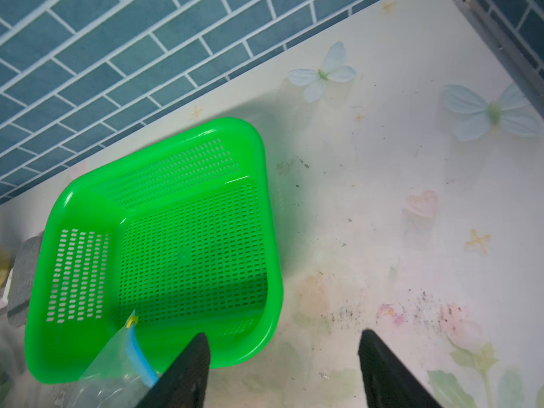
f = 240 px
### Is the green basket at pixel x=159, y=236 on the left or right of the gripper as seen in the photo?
Left.

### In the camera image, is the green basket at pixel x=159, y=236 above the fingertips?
Yes.

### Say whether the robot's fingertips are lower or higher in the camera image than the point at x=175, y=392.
Higher.

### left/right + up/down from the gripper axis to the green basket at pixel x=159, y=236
Left 0.21 metres / down 0.14 metres.

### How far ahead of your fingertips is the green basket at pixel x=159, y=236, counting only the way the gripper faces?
Approximately 0.28 metres.

